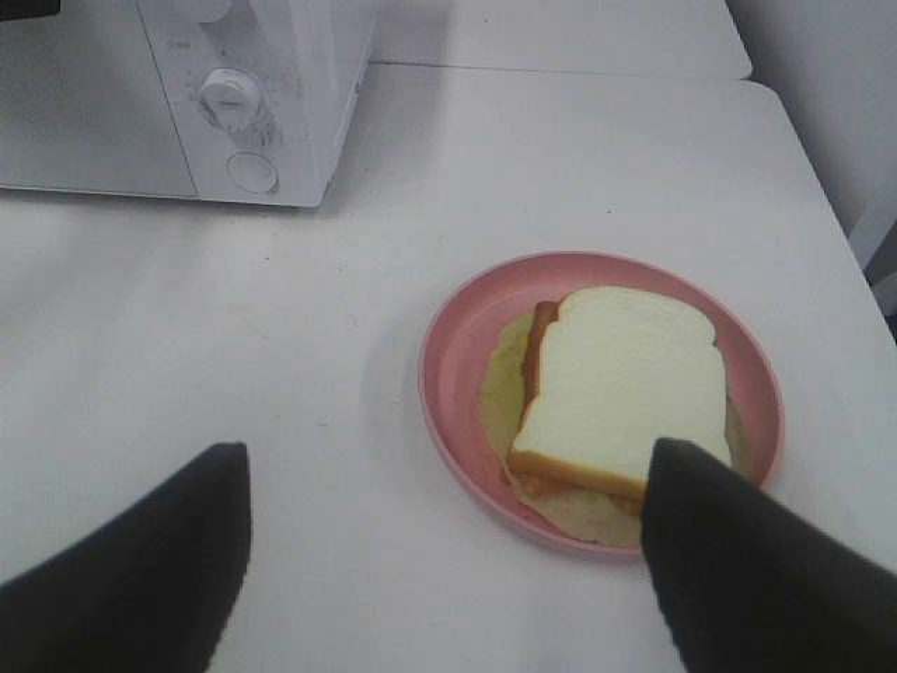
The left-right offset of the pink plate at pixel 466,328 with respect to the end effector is 0.02m right.
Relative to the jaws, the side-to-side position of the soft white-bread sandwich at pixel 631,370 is 0.11m right.
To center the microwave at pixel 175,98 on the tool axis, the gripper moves 0.17m left and 0.04m up.
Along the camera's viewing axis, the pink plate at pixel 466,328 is 0.46m out.
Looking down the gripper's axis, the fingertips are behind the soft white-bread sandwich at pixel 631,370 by 0.25m.
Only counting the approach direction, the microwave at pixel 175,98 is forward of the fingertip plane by 0.39m.
